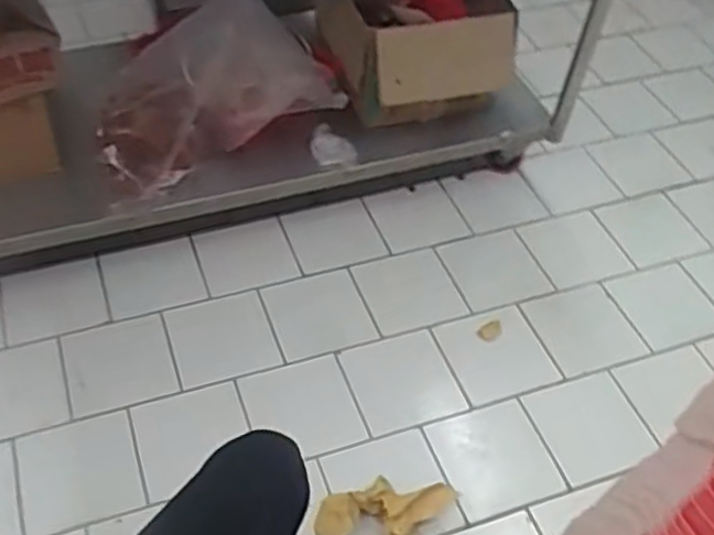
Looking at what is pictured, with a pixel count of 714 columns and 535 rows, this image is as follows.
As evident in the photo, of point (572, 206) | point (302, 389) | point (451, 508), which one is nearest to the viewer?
point (451, 508)

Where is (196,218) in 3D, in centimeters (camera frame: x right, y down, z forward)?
(-31.2, -9.4, 145.9)

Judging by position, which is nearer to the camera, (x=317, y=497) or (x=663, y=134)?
(x=317, y=497)

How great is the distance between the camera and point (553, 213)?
1749 mm

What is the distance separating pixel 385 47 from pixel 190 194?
18.14 inches

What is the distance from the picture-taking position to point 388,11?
63.43 inches

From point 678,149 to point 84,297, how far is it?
141.8cm

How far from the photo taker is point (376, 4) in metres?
1.570

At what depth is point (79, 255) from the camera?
4.761 ft

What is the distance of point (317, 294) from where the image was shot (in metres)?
1.500

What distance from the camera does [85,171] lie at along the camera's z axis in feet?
4.571

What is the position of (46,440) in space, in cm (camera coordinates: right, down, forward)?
(-53.6, 30.0, 127.1)

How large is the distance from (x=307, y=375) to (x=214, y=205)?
370 mm

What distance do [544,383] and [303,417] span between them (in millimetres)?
450

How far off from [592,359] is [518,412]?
0.644 feet

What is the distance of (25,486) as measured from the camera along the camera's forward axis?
4.074 ft

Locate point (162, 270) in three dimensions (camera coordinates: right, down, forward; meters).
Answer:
(-0.396, 0.006, 1.519)

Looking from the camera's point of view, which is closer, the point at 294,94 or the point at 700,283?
the point at 294,94

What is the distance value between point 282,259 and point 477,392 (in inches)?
18.54

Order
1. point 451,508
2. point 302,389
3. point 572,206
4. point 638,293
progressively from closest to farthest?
1. point 451,508
2. point 302,389
3. point 638,293
4. point 572,206

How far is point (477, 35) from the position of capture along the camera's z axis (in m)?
1.452

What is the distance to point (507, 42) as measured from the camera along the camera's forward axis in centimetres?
146.9

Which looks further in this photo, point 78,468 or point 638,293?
point 638,293
